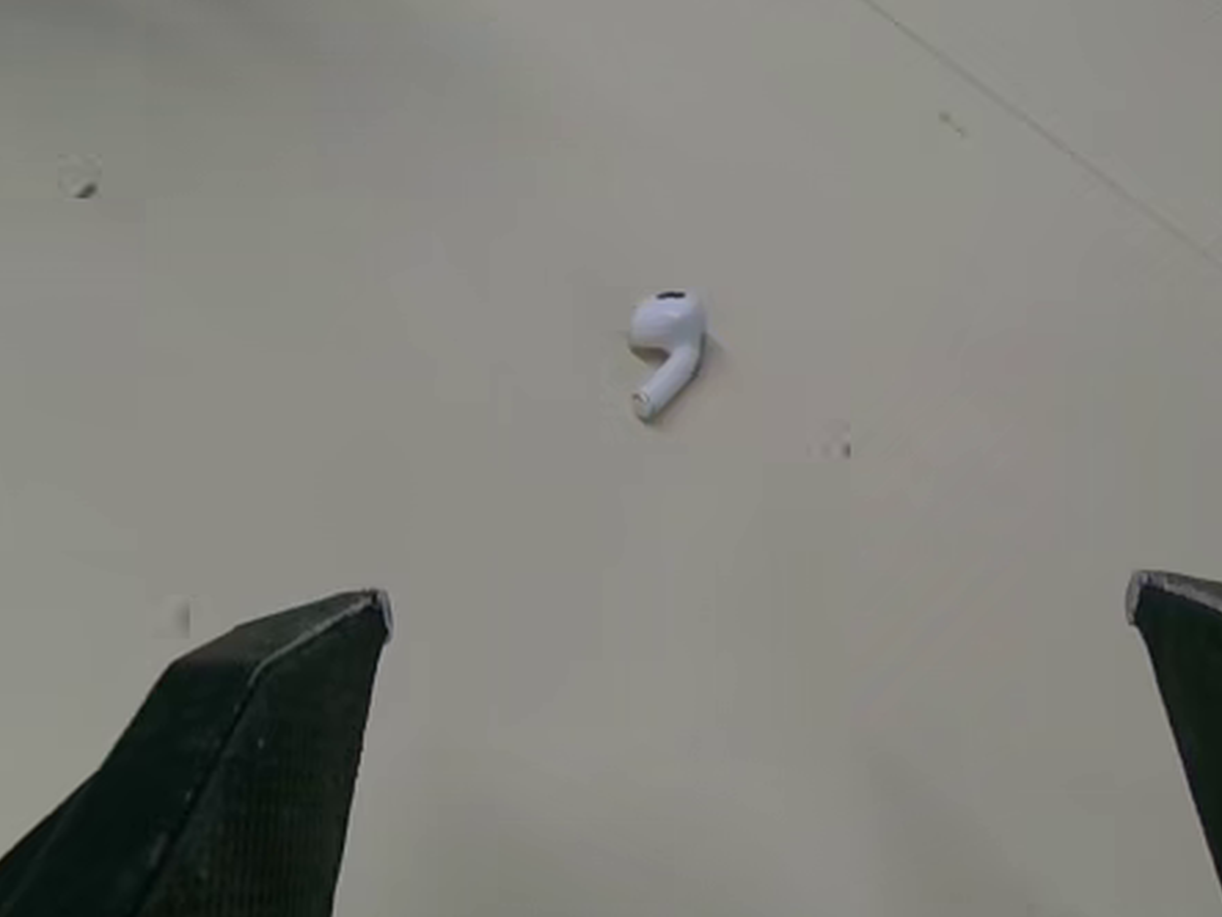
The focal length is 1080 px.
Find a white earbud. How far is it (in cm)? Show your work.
Pixel: (670, 320)
Opposite edges: (668, 293), (668, 400)
Apparent span = 400 - 293 = 107 px
Actual span ≈ 2.3 cm
Depth = focal length × actual span / apparent span = 1080 × 2.3 / 107 = 23.2 cm
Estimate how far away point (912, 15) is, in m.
0.33
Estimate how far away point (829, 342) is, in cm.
24.5
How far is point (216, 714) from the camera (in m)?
0.07
